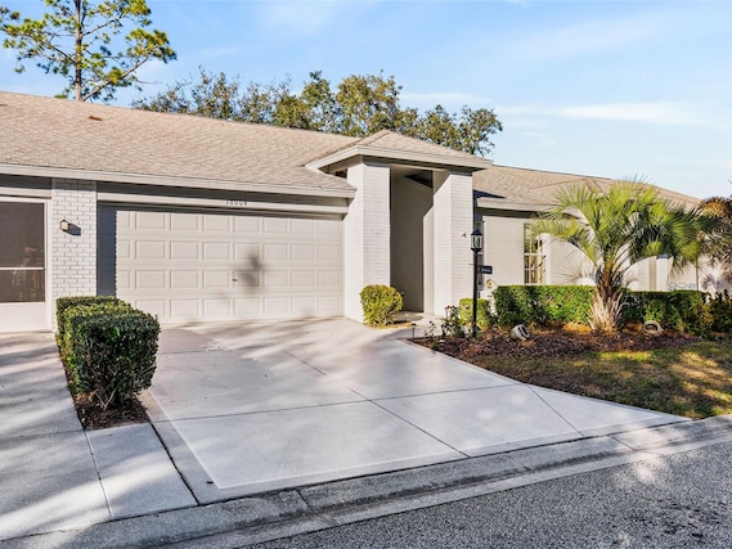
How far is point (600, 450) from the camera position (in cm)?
488

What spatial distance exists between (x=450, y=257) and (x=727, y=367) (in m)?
6.22

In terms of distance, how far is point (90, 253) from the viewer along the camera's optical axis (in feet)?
33.5

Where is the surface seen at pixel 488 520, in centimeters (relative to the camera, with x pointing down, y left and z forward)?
(153, -76, 354)

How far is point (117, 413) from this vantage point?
5.32 m

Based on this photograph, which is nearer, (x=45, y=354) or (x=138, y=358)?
(x=138, y=358)

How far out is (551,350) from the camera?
8.93 meters

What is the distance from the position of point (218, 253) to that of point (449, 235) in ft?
17.4

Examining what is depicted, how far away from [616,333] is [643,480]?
671 centimetres

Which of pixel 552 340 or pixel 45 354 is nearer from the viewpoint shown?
pixel 45 354

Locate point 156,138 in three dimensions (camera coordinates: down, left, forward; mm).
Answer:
(-3158, 4853, 13157)

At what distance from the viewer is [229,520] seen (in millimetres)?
3446

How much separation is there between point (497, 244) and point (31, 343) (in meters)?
10.8

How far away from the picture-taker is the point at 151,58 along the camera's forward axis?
25.6 metres

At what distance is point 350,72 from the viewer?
1199 inches

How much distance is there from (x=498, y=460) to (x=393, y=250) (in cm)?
1125

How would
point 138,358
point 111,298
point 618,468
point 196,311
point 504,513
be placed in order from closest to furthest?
point 504,513 < point 618,468 < point 138,358 < point 111,298 < point 196,311

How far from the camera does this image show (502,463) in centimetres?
451

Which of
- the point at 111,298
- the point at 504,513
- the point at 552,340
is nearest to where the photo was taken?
the point at 504,513

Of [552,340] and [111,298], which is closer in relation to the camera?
[111,298]

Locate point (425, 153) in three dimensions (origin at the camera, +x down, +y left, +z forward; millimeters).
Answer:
(-2725, -1334, 12784)

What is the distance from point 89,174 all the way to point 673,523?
393 inches

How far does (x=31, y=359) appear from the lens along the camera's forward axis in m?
7.69
